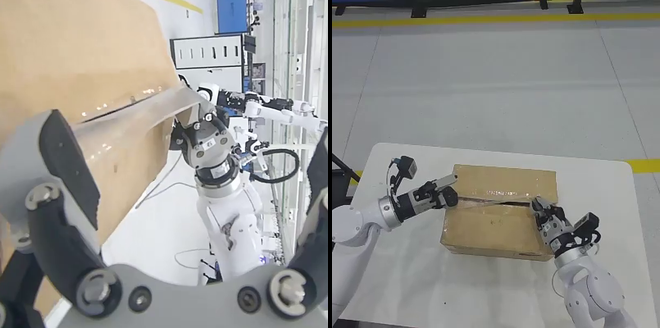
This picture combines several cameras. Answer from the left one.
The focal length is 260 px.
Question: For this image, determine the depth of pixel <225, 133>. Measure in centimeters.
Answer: 34.4 cm.

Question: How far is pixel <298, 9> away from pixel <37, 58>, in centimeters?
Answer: 803.1 cm.

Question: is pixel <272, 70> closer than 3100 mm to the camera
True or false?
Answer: False.

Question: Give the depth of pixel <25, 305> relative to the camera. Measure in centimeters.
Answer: 8.9 cm.

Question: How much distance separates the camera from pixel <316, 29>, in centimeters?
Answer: 596.3 cm.

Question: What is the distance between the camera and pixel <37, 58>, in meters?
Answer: 0.139 m.

